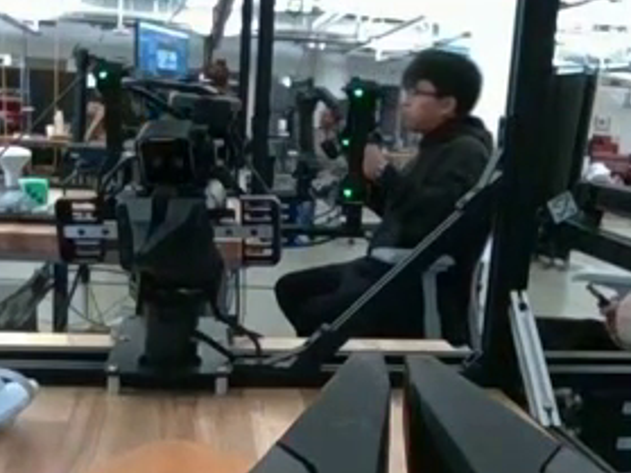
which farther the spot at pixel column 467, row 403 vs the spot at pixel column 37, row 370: spot at pixel column 37, row 370
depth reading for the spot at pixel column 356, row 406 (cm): 8.5
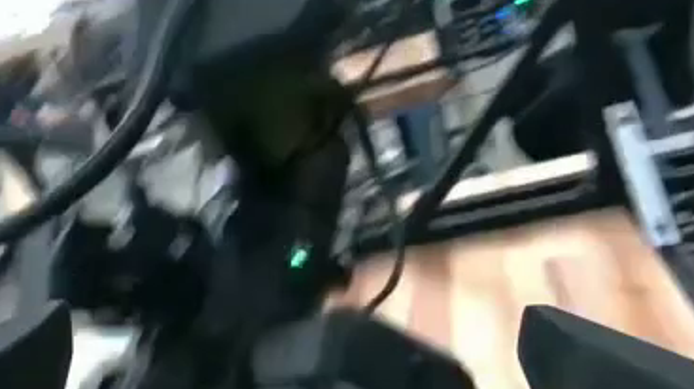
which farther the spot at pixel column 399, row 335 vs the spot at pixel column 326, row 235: spot at pixel column 326, row 235
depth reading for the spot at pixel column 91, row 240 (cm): 18.3
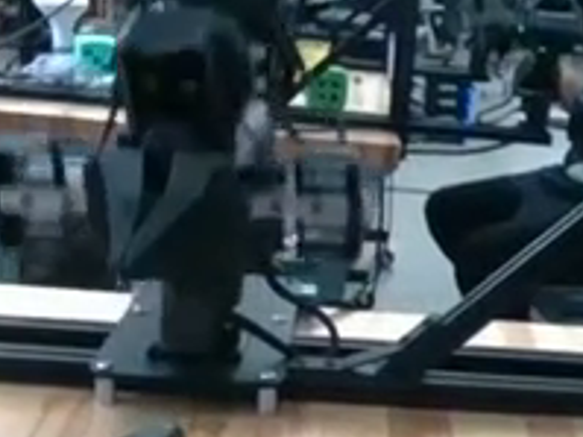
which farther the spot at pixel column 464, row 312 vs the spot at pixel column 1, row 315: spot at pixel column 1, row 315
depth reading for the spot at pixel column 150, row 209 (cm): 50.6
